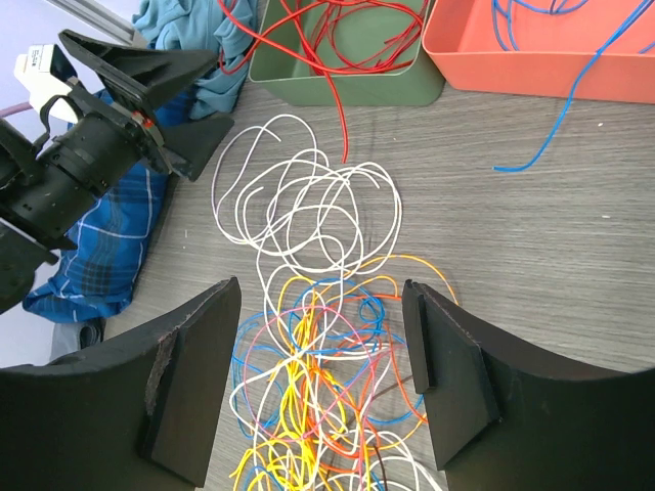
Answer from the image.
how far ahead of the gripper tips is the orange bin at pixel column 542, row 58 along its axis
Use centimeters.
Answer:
16.3 centimeters.
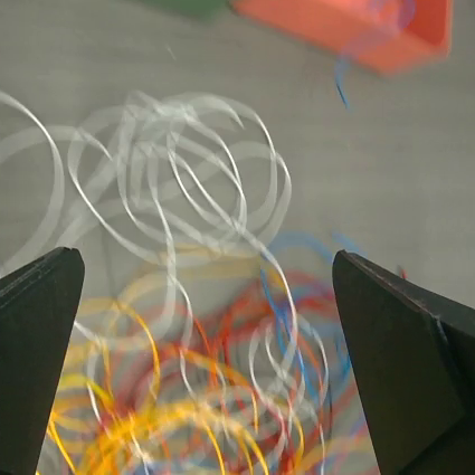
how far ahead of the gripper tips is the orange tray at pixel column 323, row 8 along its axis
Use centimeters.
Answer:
23.3 centimeters.
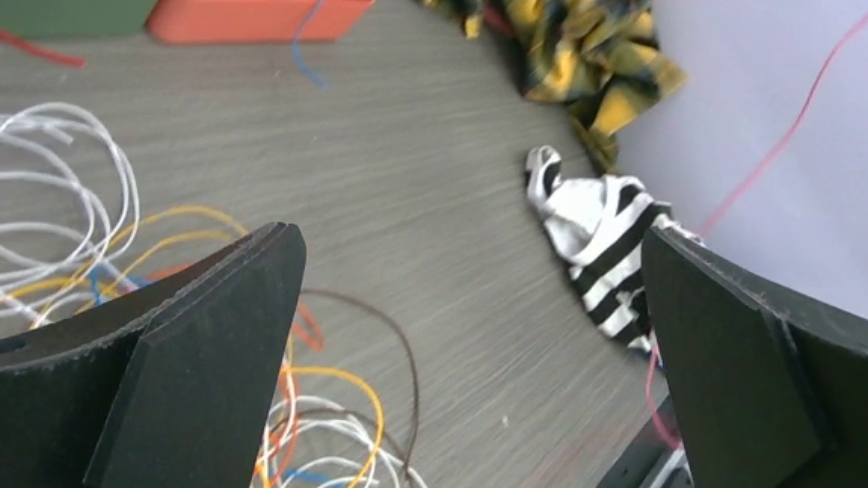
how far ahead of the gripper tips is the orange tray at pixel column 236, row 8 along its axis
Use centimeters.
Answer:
28.5 centimeters.
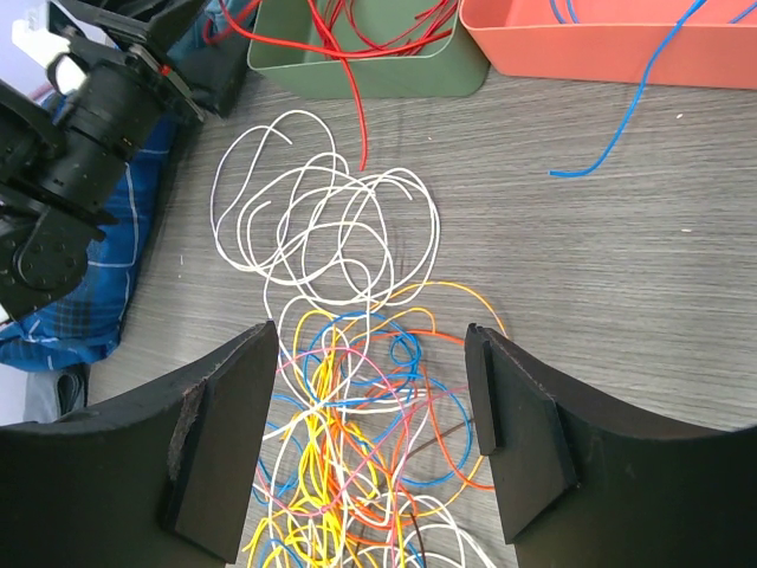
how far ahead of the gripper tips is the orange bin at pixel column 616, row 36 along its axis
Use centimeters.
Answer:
15.5 centimeters.
